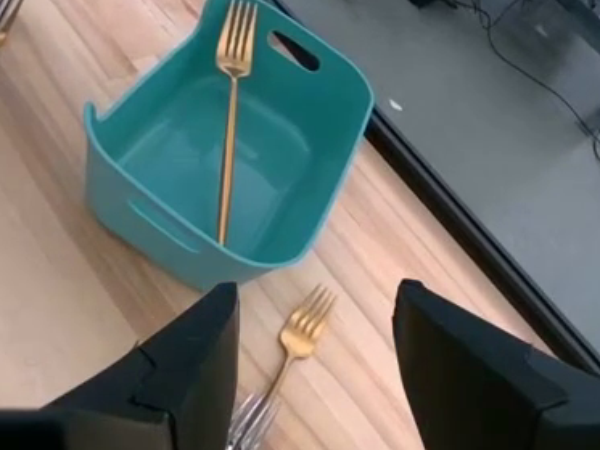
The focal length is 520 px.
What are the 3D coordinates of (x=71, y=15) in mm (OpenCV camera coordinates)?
(-186, -171, 410)

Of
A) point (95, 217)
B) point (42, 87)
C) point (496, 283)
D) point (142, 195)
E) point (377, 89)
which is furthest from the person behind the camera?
point (377, 89)

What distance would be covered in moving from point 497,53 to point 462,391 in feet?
9.266

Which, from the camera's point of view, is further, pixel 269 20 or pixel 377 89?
pixel 377 89

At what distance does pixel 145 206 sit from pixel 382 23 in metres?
2.214

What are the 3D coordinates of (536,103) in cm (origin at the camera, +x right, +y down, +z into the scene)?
(111.7, -57.7, 251.2)

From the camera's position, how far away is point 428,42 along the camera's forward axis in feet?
7.721

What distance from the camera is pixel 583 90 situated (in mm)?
2787

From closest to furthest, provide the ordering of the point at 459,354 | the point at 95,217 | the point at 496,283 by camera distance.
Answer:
the point at 459,354, the point at 95,217, the point at 496,283

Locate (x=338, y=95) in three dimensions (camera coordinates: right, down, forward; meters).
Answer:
(0.029, -0.101, 0.406)

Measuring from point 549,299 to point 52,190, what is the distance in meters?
0.409

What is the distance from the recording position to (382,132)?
47.4 centimetres

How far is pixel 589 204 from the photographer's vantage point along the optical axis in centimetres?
228.8

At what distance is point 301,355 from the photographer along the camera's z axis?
34.4 cm

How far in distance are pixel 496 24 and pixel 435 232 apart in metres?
2.659

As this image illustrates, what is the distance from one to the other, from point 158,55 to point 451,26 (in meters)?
2.393

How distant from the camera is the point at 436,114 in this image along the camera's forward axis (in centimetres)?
210.7

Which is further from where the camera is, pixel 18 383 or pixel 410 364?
pixel 18 383

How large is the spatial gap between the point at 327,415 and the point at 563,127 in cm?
257.0

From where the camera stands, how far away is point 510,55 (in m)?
2.638

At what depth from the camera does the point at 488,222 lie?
1.923 m

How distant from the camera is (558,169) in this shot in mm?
2320

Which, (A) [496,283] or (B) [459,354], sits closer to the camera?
(B) [459,354]
